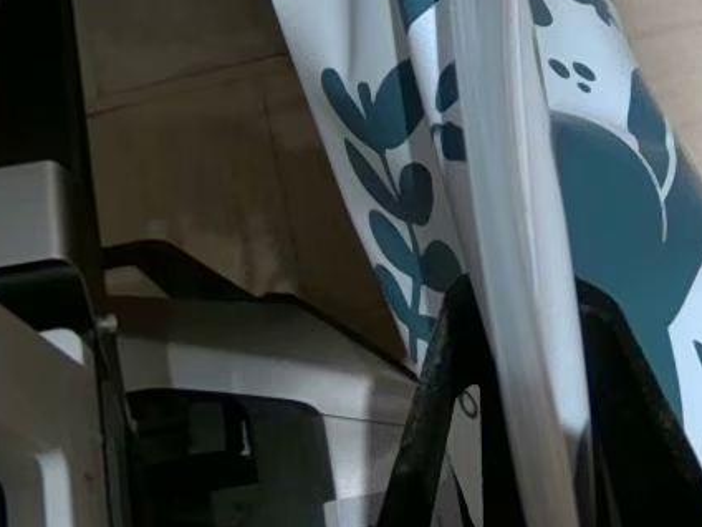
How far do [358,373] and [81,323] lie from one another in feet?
1.066

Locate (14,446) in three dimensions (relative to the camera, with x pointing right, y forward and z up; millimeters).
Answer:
(-129, 419, -70)

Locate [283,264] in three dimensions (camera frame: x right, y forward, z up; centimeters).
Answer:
(-6.6, 109.2, -0.1)

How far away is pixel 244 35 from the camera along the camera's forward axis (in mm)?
1189

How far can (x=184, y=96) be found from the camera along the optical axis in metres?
1.175

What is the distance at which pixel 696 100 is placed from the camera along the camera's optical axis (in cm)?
30.6

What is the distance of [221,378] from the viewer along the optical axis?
830 millimetres

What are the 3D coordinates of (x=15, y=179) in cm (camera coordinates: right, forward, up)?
(-15.9, 52.8, 3.9)

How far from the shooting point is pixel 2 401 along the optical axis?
0.391 meters

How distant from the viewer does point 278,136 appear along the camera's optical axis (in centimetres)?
114.0

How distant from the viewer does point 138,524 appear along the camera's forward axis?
54.8 centimetres

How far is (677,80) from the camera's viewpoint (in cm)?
30.9

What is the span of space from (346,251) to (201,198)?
165 millimetres

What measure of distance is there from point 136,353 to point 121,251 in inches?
4.02

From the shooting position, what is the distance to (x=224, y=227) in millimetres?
1116
